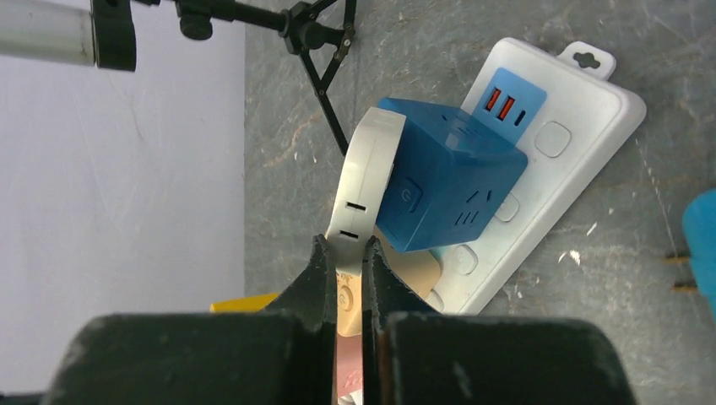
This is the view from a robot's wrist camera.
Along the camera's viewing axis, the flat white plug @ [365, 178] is 128 millimeters out.
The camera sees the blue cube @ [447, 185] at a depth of 159 millimeters.
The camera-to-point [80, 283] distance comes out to 548 millimeters.
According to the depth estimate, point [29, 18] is 199 millimeters from the camera.
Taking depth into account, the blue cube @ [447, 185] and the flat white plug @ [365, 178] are 48 millimeters apart.
